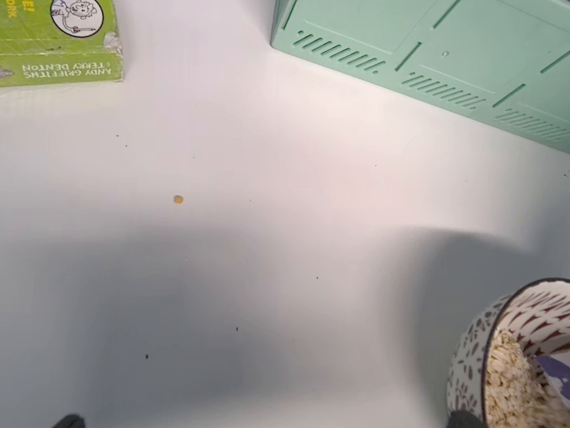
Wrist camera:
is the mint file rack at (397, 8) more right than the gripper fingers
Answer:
Yes
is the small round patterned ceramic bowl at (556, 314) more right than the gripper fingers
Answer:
Yes
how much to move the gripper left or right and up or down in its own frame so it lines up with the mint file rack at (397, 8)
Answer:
You'd move 7.1 cm right and 8.8 cm up.
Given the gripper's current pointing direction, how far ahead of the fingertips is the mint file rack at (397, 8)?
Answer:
Close to 16.2 cm.
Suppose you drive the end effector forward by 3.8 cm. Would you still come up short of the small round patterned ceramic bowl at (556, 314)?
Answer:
Yes
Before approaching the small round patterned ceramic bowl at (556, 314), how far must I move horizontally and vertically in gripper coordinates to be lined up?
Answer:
It's 15.6 cm right and 4.9 cm down.
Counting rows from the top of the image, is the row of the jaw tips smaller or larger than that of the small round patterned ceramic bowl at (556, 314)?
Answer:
The row number is larger for the jaw tips.
